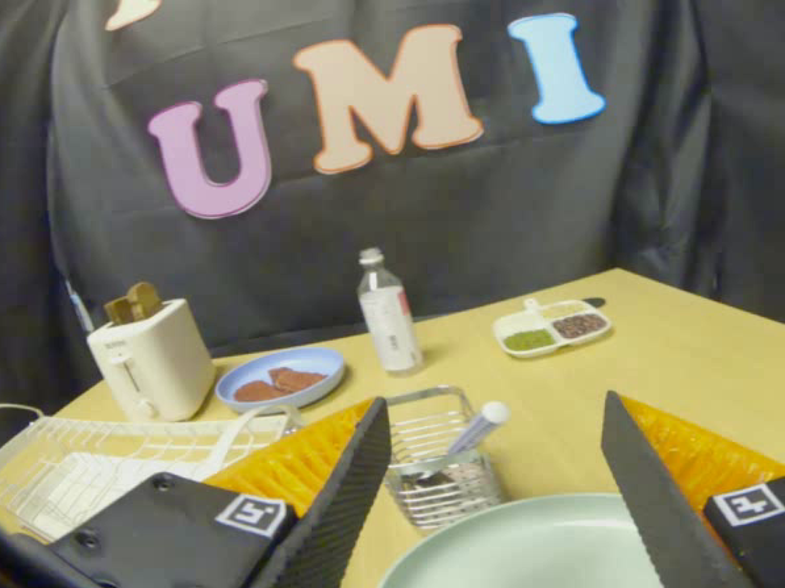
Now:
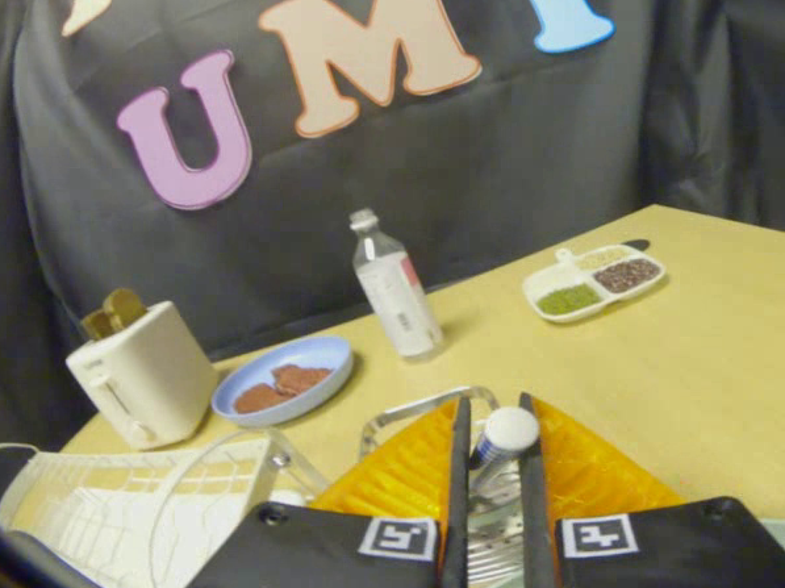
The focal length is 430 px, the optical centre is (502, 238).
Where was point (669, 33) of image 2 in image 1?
[656, 112]
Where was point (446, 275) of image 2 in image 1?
[430, 309]
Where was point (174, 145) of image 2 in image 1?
[199, 157]
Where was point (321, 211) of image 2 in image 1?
[325, 239]
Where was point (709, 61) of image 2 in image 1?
[687, 140]
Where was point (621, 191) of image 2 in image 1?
[591, 253]
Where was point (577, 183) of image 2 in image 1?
[553, 241]
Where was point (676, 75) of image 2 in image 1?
[655, 152]
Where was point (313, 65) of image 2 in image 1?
[337, 107]
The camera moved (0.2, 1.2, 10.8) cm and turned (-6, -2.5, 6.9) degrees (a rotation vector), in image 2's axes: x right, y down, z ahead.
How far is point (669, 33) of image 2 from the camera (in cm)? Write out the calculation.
In image 1: (656, 112)
Lens distortion: too large to triangulate
Estimated depth ≈ 71.3 cm
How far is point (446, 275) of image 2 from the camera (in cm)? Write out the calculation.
In image 1: (430, 309)
Lens distortion: too large to triangulate
Estimated depth ≈ 78.3 cm
